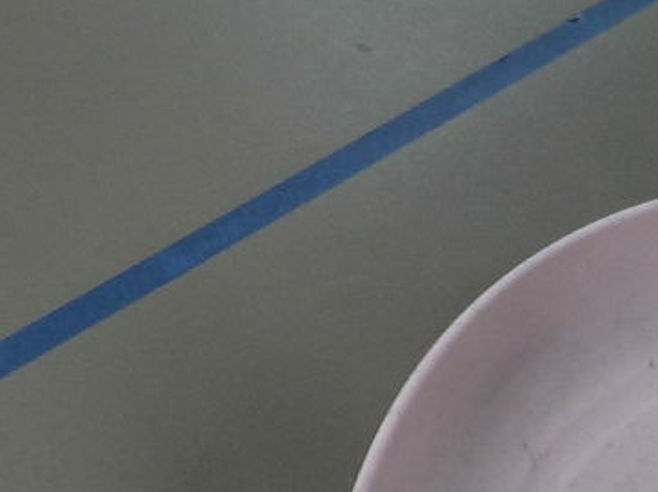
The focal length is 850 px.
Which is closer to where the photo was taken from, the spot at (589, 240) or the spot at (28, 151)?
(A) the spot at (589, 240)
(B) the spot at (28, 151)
A
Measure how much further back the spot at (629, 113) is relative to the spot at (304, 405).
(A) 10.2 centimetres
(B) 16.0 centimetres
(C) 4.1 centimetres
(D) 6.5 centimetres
C
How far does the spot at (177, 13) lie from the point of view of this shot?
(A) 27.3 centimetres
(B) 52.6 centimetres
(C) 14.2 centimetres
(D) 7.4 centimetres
A
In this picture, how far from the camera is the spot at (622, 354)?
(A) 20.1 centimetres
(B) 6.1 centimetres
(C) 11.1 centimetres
A
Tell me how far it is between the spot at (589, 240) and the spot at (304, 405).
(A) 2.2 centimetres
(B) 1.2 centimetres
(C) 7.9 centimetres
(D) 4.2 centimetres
C
